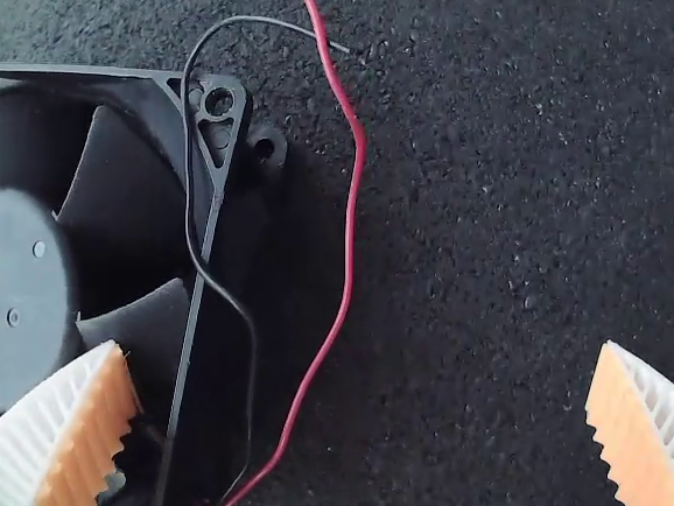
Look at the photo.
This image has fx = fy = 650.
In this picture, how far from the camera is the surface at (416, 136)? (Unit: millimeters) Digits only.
125
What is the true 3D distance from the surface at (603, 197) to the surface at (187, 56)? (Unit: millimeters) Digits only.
95
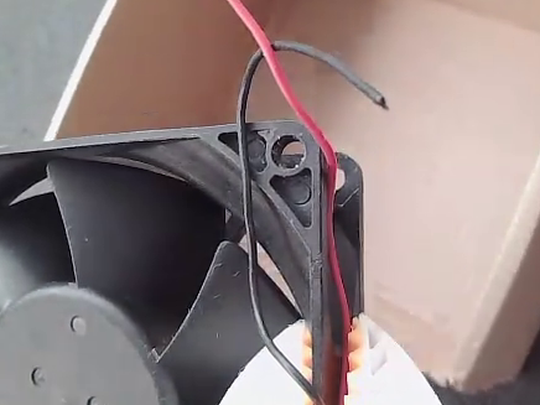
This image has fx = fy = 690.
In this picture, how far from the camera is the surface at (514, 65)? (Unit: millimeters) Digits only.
249
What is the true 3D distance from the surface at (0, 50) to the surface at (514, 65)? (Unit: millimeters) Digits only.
347
